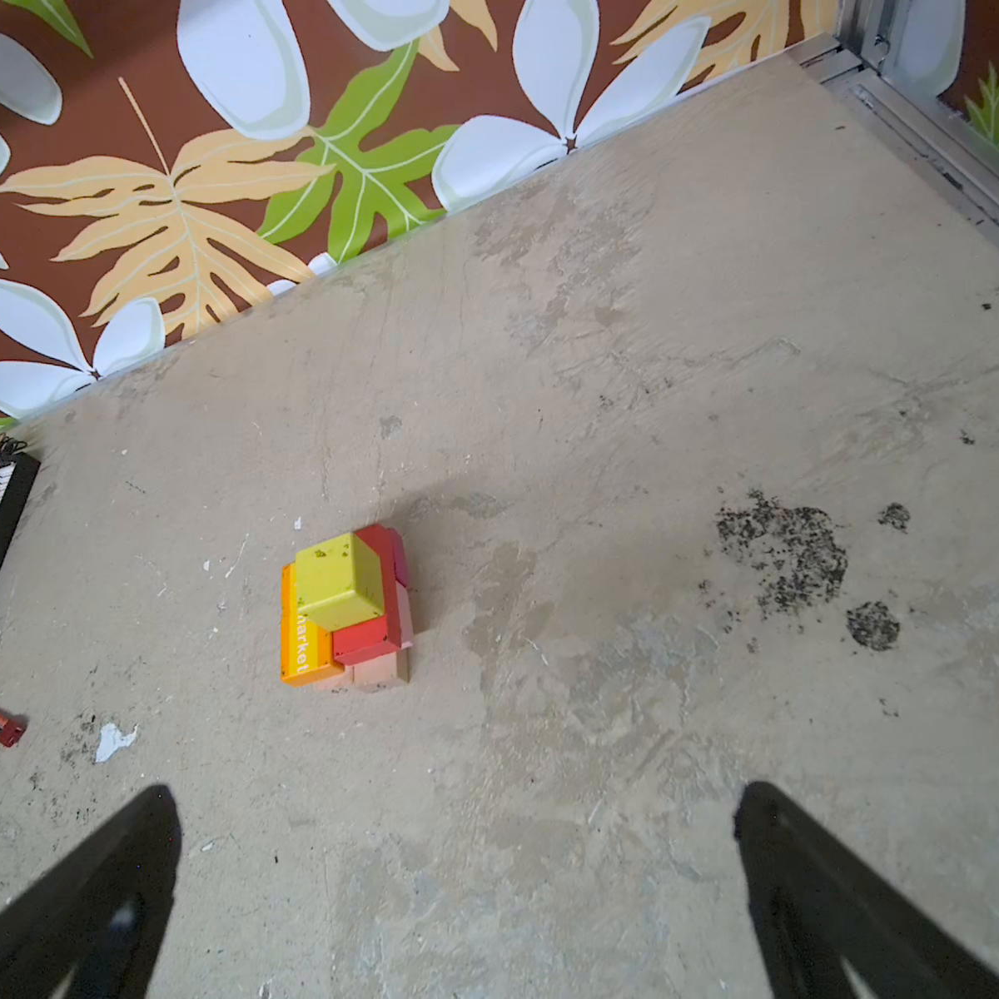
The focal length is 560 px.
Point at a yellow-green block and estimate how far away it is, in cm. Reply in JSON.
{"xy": [336, 567], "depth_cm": 24.7}
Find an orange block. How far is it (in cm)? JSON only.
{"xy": [309, 663], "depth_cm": 26.5}
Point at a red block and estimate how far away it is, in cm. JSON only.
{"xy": [370, 639], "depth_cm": 25.9}
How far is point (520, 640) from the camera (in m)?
0.28
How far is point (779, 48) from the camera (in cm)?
43.6
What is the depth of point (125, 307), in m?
0.53
